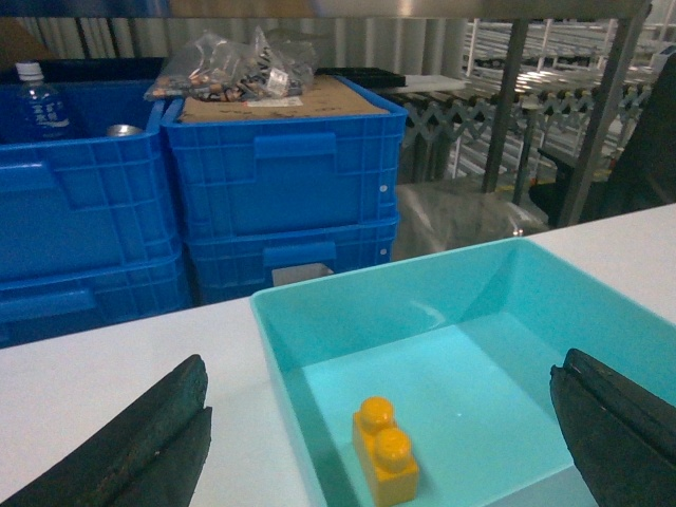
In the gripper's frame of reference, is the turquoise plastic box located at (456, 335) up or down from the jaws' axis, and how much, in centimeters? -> 24.8 cm down
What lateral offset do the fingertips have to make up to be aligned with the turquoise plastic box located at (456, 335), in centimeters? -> 11.6 cm right
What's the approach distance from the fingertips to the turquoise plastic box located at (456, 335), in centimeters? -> 30.2 cm
